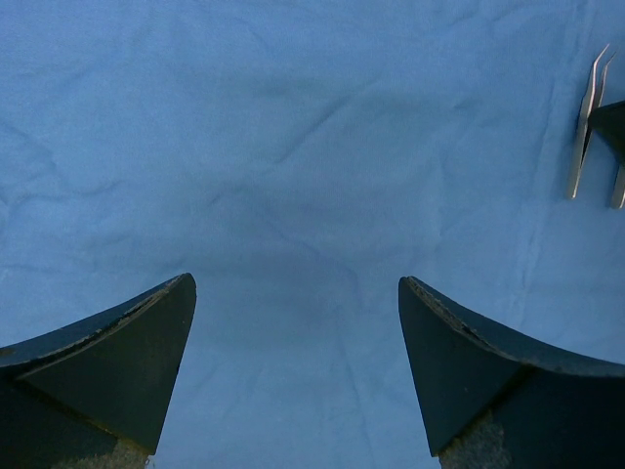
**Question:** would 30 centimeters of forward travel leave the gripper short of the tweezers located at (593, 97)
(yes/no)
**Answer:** No.

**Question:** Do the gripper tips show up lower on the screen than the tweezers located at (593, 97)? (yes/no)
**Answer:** Yes.

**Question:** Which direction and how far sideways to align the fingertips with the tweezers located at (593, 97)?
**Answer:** 22.9 centimeters to the right.

